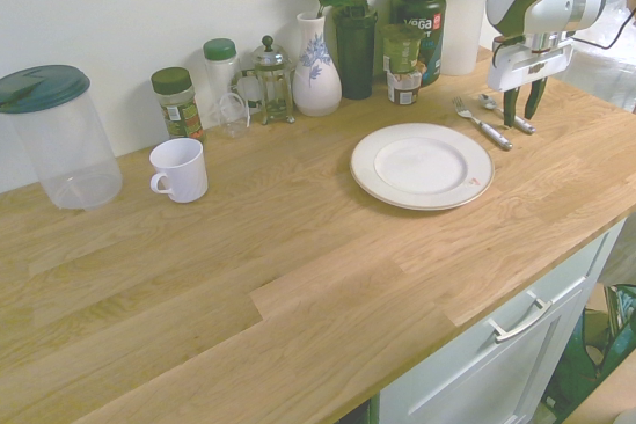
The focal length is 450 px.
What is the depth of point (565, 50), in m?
0.893
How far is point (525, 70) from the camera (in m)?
0.861
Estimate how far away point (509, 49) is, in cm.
83.1
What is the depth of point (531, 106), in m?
0.957
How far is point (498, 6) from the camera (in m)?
0.701
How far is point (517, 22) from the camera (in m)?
0.695
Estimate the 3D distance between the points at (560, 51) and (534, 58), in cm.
7.0
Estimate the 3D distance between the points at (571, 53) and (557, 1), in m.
0.250
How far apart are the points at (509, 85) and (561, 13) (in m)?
0.184
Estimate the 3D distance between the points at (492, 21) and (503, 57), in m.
0.113
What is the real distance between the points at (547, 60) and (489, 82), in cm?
13.0
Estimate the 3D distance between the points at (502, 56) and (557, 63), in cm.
15.5
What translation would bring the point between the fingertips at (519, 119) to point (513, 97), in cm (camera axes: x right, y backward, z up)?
-3.4, 6.4, 3.7
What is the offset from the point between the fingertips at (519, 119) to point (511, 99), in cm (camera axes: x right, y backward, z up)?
-4.0, 6.6, 3.5
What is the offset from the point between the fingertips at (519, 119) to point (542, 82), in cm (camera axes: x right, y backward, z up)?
3.2, 4.1, 7.1
